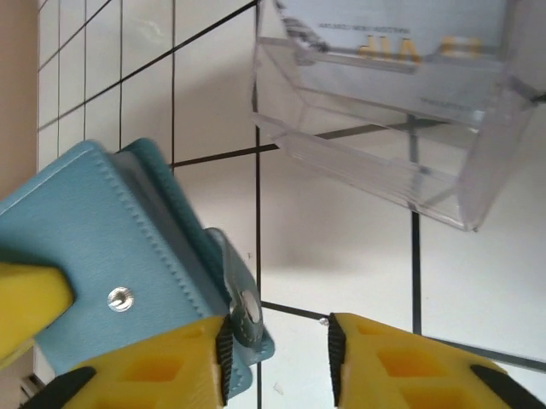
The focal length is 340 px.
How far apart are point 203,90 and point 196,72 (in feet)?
0.06

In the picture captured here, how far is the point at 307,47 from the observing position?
14.7 centimetres

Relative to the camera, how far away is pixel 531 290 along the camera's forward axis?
0.13 meters

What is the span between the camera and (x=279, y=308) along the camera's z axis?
0.683 ft

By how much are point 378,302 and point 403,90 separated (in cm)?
9.9

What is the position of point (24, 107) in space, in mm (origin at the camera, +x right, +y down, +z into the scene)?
(-447, -181, 601)

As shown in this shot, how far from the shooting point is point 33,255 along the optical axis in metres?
0.12

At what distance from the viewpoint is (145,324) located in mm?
120

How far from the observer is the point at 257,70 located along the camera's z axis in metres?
0.22

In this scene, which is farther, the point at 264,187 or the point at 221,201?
the point at 221,201

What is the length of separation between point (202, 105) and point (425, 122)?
17.0cm

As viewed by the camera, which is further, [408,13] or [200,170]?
[200,170]

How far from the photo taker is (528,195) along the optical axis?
0.13m

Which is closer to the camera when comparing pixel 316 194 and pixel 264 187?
pixel 316 194

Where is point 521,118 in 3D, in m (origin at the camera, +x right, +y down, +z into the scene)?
(0.096, -0.034, 0.129)

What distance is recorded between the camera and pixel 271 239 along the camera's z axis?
21.2cm

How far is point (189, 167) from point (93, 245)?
0.519ft

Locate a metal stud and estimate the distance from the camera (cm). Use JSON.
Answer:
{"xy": [120, 298], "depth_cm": 12.1}
